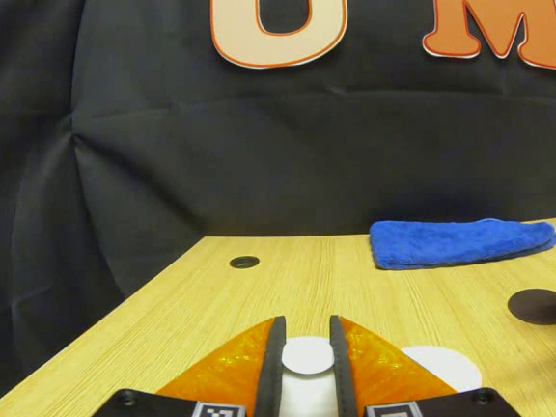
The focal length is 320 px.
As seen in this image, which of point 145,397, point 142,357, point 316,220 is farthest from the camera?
point 316,220

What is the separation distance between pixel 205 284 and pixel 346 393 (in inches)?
16.66

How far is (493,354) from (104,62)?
0.861 metres

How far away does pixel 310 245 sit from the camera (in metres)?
0.617

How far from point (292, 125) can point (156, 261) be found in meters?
0.473

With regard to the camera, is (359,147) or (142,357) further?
(359,147)

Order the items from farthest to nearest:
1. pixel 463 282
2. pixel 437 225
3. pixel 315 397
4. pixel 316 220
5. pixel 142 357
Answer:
pixel 316 220, pixel 437 225, pixel 463 282, pixel 142 357, pixel 315 397

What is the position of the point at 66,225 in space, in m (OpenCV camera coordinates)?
(-0.443, 0.046, 0.534)

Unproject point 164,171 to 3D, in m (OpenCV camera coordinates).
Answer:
(-0.247, -0.088, 0.635)

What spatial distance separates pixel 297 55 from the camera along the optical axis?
0.523 m

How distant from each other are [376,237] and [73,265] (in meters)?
0.625

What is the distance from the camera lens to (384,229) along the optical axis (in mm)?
577

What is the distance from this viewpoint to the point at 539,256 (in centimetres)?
38.6

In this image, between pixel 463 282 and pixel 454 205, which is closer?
pixel 463 282

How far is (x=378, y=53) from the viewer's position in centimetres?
48.3

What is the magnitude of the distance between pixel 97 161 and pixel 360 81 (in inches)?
22.76

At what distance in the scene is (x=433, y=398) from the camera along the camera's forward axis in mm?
63

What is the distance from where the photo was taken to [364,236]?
63.4cm

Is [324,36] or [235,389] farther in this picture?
[324,36]

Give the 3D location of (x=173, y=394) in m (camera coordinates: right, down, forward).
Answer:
(-0.035, 0.069, 0.079)

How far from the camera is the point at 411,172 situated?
56.2 centimetres

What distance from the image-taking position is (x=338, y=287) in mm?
442

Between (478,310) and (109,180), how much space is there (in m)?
0.725
